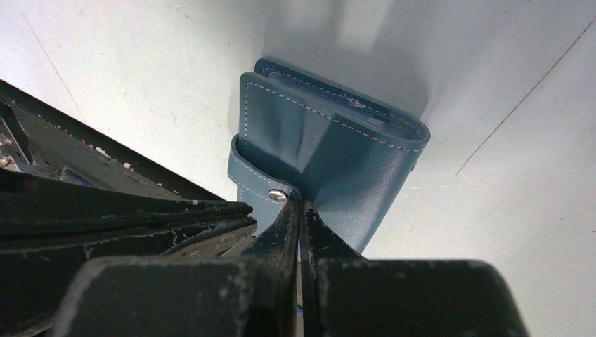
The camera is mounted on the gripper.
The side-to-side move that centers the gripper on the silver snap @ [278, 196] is 1.0 centimetres left.
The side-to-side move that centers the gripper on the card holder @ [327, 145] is 1.1 centimetres right.
